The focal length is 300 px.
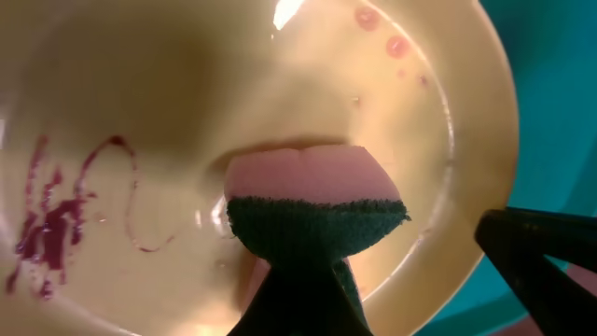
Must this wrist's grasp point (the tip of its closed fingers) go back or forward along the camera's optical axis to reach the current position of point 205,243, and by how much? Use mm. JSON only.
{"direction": "forward", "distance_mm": 19}

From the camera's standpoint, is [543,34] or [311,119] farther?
[543,34]

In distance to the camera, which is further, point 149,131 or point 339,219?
point 149,131

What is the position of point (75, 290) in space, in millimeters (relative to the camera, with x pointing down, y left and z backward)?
(41, 75, -100)

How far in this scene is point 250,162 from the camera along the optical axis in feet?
0.308

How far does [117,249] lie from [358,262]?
10.1 cm

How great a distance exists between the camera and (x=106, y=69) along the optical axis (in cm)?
8.3

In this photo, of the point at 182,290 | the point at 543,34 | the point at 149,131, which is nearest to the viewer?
the point at 149,131

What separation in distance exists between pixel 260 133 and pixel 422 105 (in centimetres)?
6.4

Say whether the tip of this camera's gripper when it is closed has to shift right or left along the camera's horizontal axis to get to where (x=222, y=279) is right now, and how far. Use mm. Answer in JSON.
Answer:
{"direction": "left", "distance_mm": 30}

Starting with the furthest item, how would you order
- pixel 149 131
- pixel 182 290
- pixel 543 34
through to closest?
pixel 543 34
pixel 182 290
pixel 149 131

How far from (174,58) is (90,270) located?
7.5 centimetres

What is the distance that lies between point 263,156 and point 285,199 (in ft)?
0.078

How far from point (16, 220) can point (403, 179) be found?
135 mm

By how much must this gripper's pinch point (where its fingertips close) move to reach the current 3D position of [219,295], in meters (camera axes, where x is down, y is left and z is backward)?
(0.018, 0.032, -0.028)

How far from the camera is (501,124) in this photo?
114mm

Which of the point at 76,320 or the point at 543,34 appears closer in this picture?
the point at 76,320

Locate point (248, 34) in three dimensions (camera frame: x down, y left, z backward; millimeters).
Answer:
(-41, 16, -93)

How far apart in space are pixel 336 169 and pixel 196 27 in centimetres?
5.8

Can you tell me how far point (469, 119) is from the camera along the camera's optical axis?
0.392 ft

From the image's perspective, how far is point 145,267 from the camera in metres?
0.108

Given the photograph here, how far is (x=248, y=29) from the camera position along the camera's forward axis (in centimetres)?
9.2

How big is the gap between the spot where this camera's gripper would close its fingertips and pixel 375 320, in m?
0.076

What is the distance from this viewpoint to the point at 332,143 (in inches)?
4.63

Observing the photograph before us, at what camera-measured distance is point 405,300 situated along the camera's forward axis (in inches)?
5.73

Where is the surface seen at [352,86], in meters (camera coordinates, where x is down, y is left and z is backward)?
(-0.030, -0.019, -0.111)

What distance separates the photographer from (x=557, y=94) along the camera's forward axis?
171 mm
